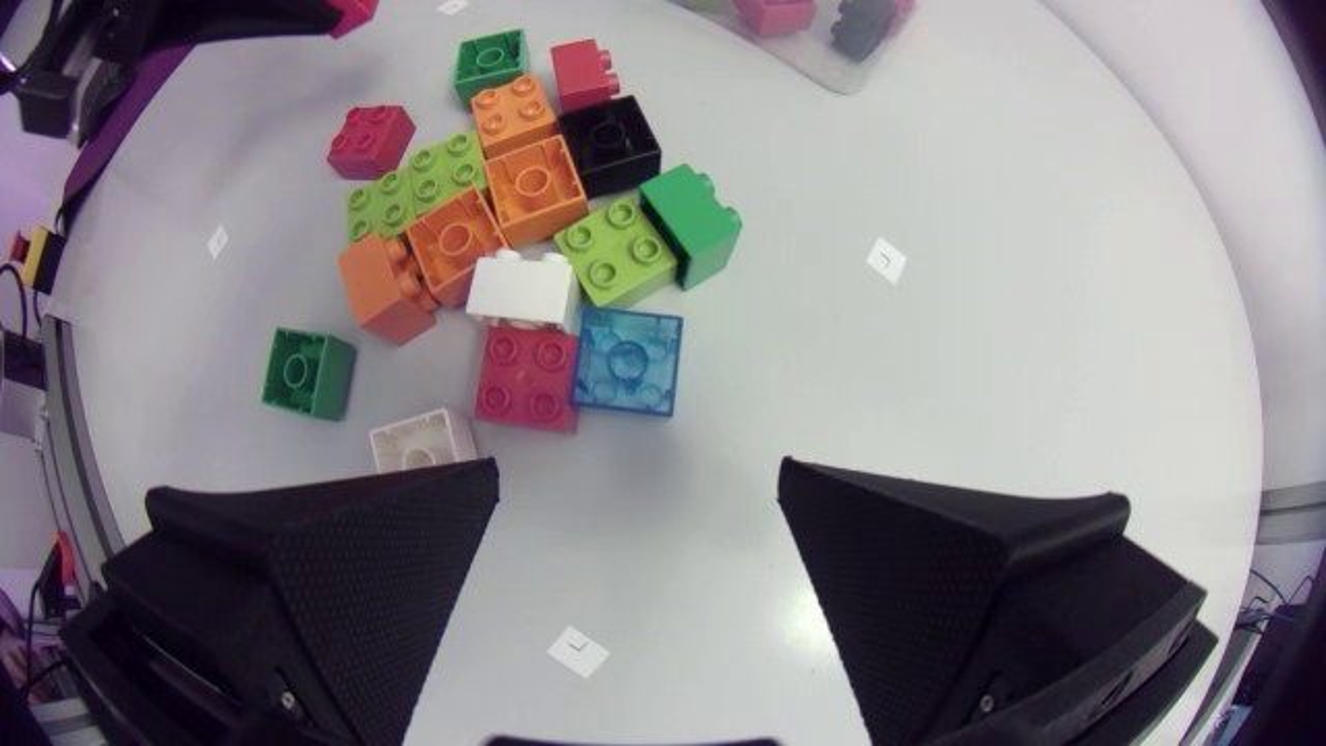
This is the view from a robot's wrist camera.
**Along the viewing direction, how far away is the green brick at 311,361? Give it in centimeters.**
around 14.9 centimeters

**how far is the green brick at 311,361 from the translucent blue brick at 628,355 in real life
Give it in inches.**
around 4.9 inches

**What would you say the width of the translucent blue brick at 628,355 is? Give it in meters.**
around 0.030 meters

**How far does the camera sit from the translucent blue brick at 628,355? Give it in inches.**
around 5.8 inches

